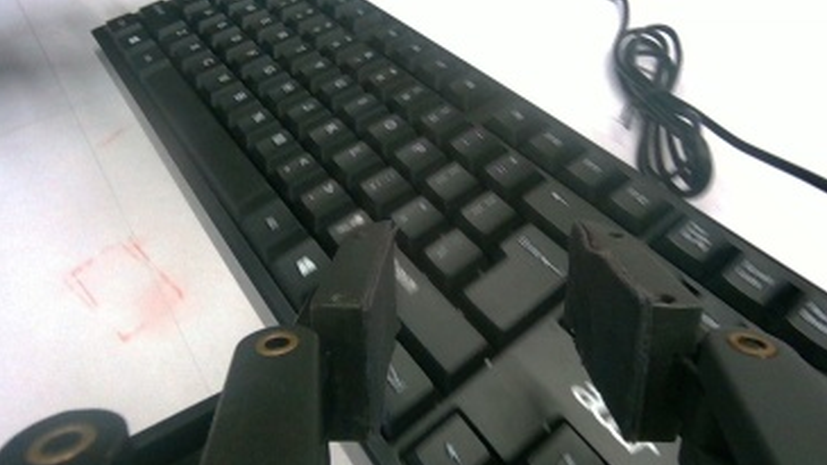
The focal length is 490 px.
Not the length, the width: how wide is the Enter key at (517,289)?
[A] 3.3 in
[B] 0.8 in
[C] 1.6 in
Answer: B
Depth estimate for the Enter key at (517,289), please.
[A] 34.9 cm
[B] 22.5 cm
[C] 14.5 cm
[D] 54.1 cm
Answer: C
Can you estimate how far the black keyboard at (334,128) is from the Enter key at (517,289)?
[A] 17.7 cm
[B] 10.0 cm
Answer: B
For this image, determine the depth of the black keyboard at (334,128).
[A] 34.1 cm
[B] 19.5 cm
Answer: B
